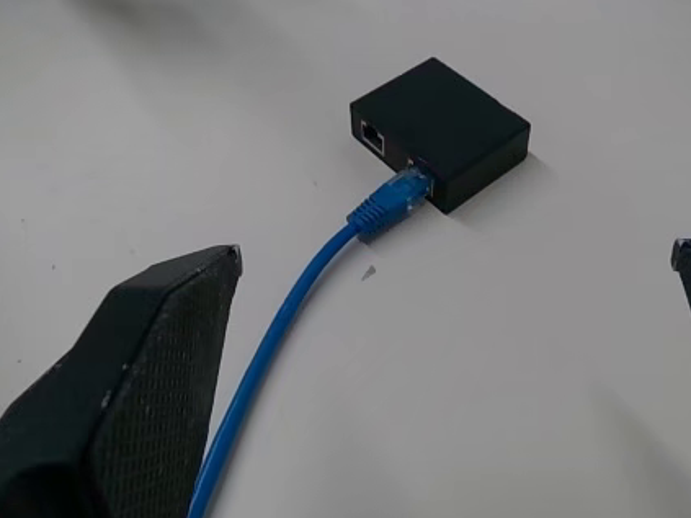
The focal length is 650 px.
Quick one: depth of pixel (136,435)? Answer in a sentence. Pixel (136,435) appears at a camera distance of 67 mm.
Under 400 mm from the camera, pixel (120,69)? yes
is the unlabelled small black box near (443,129) closer than 450 mm to the camera yes
pixel (278,316) or pixel (103,23) nearer to camera
Answer in a sentence. Between pixel (278,316) and pixel (103,23), the one that comes first in depth is pixel (278,316).
Quick one: pixel (77,12) or pixel (448,224), which is farther out from the camera? Answer in a sentence. Of the pair pixel (448,224) and pixel (77,12), the one farther out is pixel (77,12).
i need the depth for pixel (338,159)
Answer in a sentence. The estimated depth of pixel (338,159) from the camera is 250 mm.
What's the length of the vector from the unlabelled small black box near (443,129) to pixel (136,435)? Answer in a sentence. The Euclidean distance from the unlabelled small black box near (443,129) to pixel (136,435) measures 187 mm.
